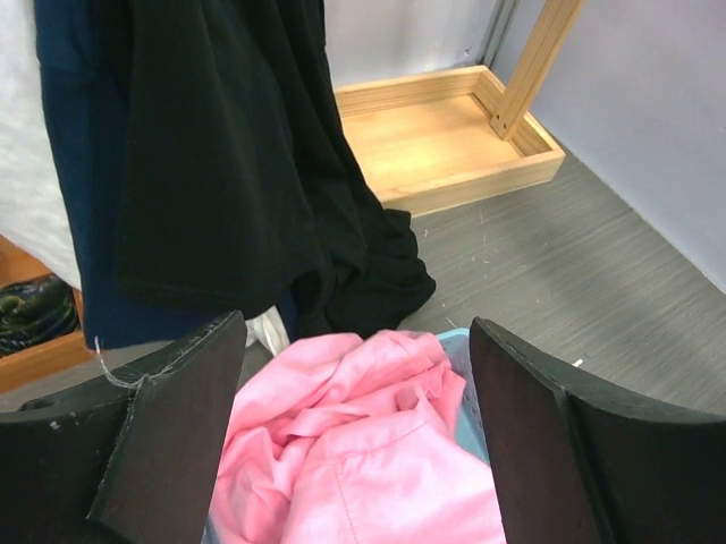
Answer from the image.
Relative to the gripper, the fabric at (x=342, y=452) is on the left.
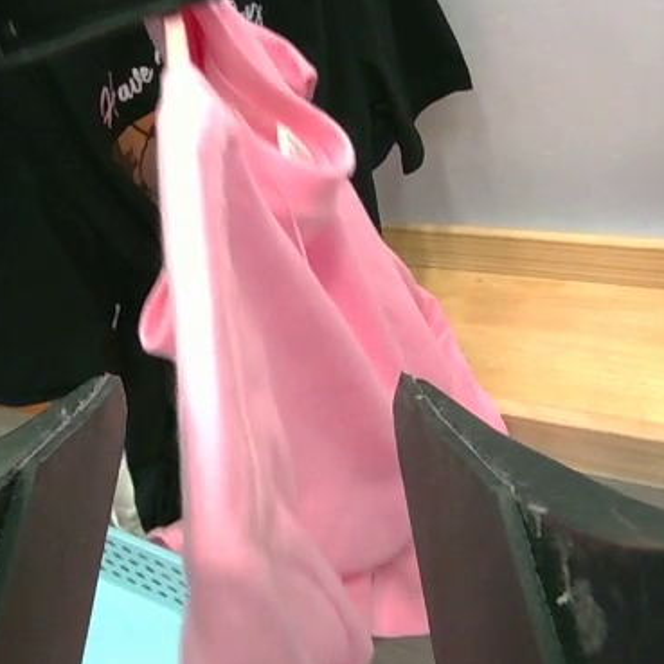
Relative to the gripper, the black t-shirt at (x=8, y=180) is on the left.
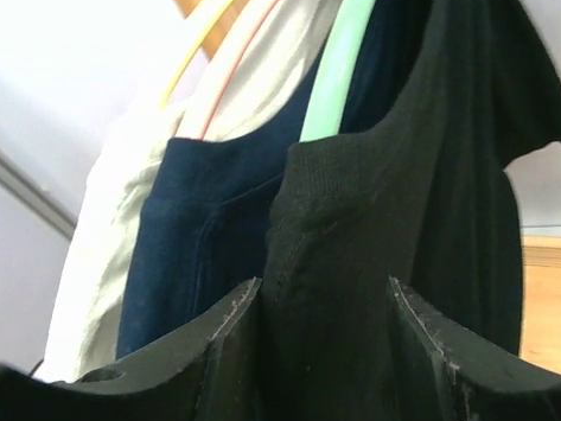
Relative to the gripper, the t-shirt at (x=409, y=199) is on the right.
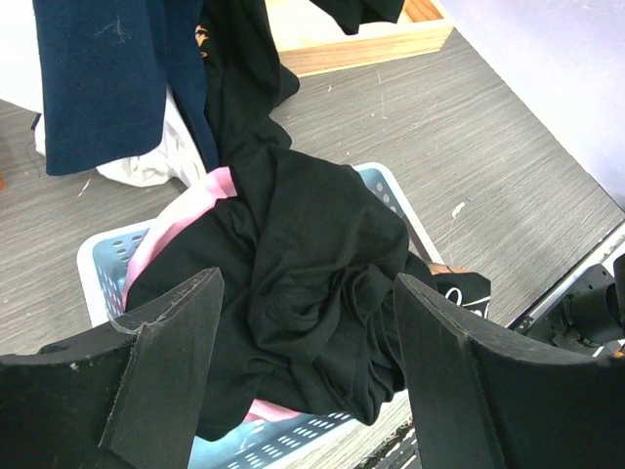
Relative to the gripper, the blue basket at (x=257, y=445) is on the left.
